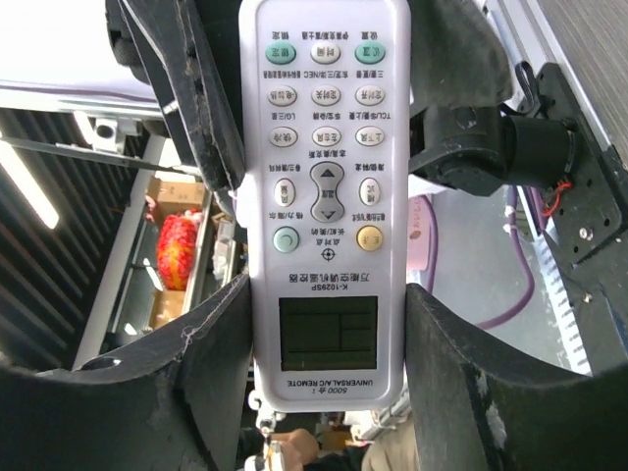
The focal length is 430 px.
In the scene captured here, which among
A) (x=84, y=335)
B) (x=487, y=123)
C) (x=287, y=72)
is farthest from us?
(x=84, y=335)

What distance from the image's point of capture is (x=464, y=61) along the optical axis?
120mm

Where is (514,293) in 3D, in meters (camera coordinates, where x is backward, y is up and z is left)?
(-0.455, -0.065, -0.222)

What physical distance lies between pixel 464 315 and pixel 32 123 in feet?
11.090

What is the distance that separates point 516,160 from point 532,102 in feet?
0.368

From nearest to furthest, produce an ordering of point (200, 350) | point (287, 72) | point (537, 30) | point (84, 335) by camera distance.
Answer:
point (200, 350) → point (287, 72) → point (537, 30) → point (84, 335)

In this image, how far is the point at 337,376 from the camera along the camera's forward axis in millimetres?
129

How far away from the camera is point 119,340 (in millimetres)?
4017

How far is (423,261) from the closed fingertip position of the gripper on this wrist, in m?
0.620

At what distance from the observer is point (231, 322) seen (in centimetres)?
11.1

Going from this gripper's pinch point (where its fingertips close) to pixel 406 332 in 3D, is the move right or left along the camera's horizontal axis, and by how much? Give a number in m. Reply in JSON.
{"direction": "right", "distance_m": 0.024}

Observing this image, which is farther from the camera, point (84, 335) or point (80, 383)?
point (84, 335)

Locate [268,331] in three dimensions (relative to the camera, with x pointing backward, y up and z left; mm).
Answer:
(-128, -29, 13)

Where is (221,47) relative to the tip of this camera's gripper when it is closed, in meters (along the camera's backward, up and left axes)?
(-0.011, 0.088, 0.040)

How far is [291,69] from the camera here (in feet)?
0.377

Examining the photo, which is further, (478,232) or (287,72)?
(478,232)

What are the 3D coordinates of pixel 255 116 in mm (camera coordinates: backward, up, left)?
(-118, 33, 16)

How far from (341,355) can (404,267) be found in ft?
0.107

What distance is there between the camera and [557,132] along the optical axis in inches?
13.87

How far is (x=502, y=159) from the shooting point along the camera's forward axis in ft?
1.094

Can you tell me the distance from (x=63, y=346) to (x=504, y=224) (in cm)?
422.0

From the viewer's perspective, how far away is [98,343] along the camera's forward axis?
155.40 inches

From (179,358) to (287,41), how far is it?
0.085 m

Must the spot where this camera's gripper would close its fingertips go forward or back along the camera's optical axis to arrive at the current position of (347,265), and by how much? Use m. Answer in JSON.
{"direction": "back", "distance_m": 0.027}

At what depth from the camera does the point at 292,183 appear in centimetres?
12.0

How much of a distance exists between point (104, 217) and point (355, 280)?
4.493 meters

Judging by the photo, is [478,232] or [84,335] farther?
[84,335]
